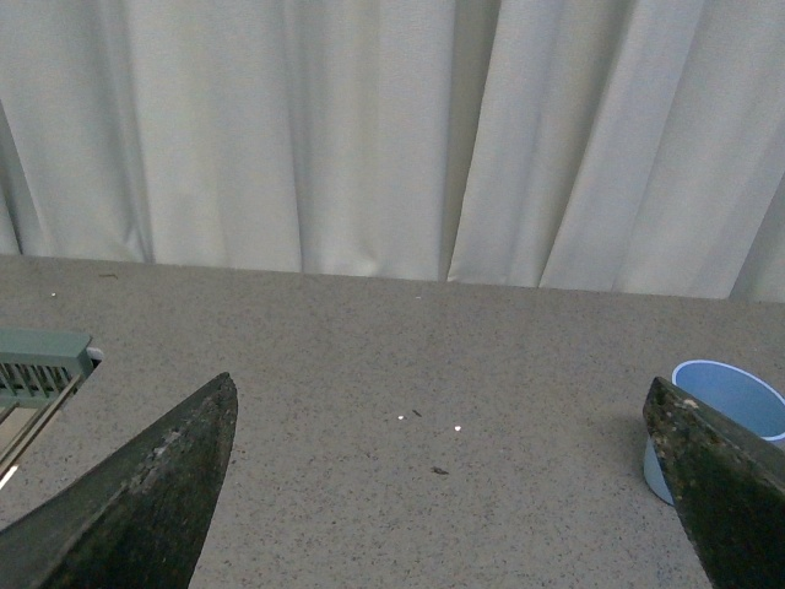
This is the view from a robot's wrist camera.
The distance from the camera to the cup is 38.4 cm.
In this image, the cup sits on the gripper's right.
